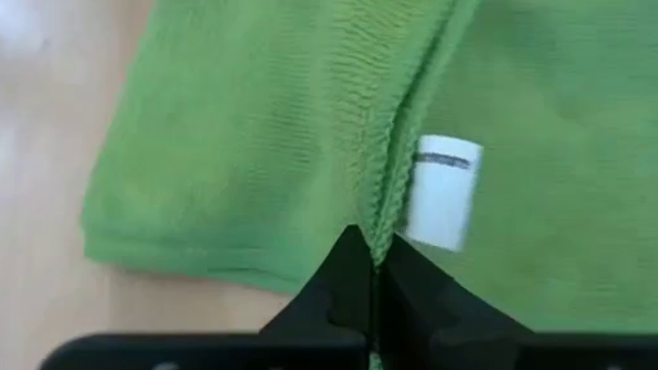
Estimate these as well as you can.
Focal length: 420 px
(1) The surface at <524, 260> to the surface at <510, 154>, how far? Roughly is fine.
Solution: 39mm.
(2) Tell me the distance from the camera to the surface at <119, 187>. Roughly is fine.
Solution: 163mm.
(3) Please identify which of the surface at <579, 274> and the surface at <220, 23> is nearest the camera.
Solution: The surface at <579, 274>.
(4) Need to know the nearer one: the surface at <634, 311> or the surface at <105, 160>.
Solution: The surface at <634, 311>.
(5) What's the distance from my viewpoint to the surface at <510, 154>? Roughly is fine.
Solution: 154mm.
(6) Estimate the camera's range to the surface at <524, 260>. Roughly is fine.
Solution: 147mm.
